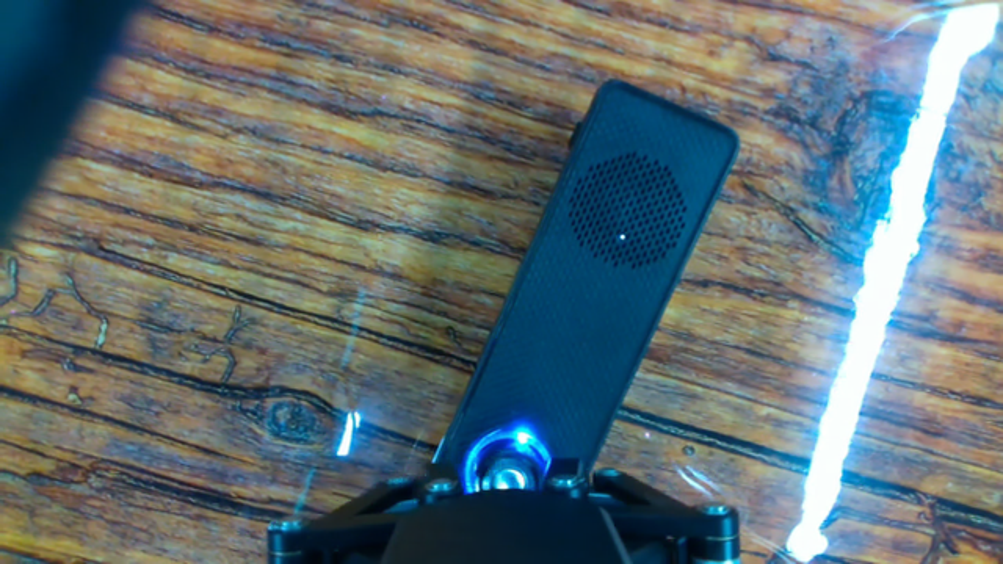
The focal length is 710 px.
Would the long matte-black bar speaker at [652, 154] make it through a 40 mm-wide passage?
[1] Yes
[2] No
2
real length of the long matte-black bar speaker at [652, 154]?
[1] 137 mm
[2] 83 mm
1
